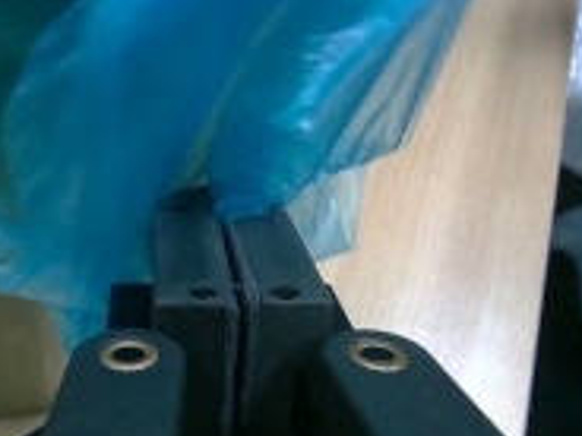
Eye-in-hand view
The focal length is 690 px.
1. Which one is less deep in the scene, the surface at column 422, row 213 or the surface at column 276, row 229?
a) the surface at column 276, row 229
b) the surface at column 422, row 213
a
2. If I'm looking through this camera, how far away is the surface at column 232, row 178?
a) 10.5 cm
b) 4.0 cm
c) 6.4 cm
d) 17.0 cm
a
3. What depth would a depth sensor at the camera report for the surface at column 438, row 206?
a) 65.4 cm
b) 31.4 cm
b
